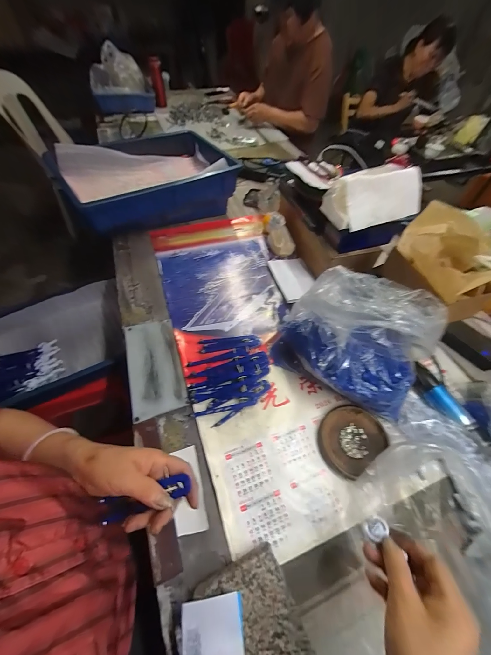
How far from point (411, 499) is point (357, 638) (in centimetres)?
18.4

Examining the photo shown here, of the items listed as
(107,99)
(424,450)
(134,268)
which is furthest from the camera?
(107,99)

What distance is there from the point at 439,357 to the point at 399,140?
1512 mm

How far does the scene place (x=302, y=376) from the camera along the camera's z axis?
1.633 feet

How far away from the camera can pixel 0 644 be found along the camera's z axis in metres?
0.17

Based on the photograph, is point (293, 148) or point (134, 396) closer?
point (134, 396)

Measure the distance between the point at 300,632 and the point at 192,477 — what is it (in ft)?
0.69

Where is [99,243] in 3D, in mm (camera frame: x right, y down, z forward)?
(-1054, -604, 1826)

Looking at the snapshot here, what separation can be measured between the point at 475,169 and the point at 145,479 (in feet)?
6.91

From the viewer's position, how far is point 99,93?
4.403 ft

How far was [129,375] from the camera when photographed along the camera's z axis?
0.47 meters

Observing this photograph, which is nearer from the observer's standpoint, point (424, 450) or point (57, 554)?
point (57, 554)

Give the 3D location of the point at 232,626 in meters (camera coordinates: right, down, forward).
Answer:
(-0.015, 0.330, 0.279)

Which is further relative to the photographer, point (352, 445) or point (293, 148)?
point (293, 148)

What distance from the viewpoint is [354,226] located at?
0.51 m

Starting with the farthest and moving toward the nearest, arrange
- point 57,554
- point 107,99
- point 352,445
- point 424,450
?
point 107,99, point 352,445, point 424,450, point 57,554

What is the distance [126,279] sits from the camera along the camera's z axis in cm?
62.0

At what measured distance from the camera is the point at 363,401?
41.5cm

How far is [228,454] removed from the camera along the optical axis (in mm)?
406

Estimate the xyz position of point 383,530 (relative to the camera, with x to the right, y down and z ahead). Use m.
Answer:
(0.154, 0.225, 0.281)

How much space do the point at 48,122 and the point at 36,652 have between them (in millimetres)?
2321

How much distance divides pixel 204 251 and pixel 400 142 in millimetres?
1488

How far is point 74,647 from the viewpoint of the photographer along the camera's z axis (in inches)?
8.13
